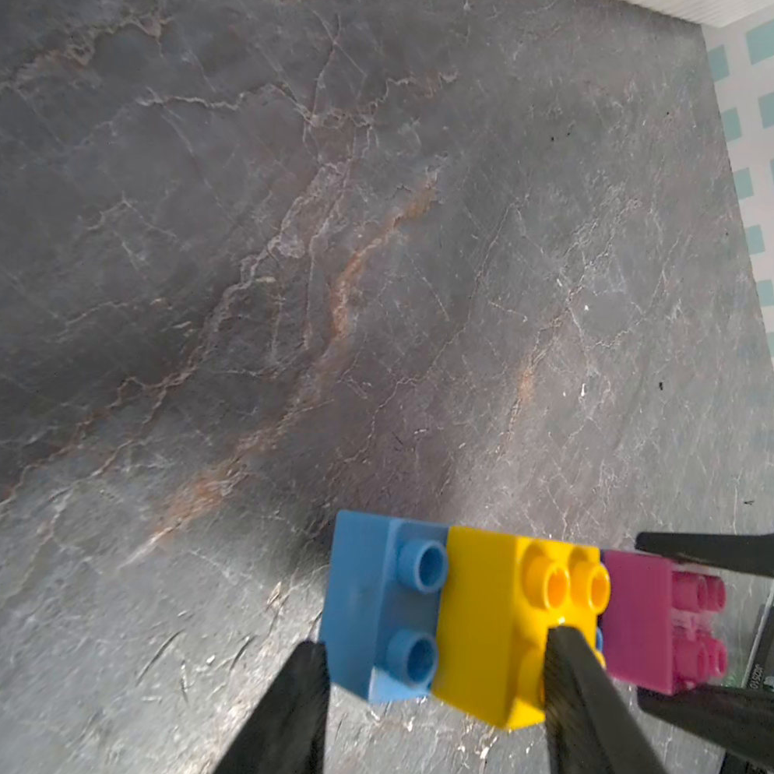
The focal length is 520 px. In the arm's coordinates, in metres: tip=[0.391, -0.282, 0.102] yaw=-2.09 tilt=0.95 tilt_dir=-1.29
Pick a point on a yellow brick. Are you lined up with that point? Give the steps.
Yellow brick: pixel (490, 617)
Going straight down, the gripper lands at: (428, 671)
Error right in the image ≈ 0.009 m
Error up in the image ≈ 0.008 m
Image right, in the arm's axes = (cos(yaw), sin(yaw)) = (cos(-2.09), sin(-2.09)) = (-0.496, -0.868)
Image up, in the arm's axes = (-sin(yaw), cos(yaw)) = (0.868, -0.496)
Move = error right · image right + error up · image up = 0.009 · (-0.496, -0.868) + 0.008 · (0.868, -0.496) = (0.002, -0.012) m
New position = tip + move = (0.391, -0.282) + (0.002, -0.012) = (0.393, -0.294) m
Distance to move = √(0.002² + (-0.012)²) = 0.012 m
Lined up (within 0.02 m)? 0.012 < 0.02, so yes
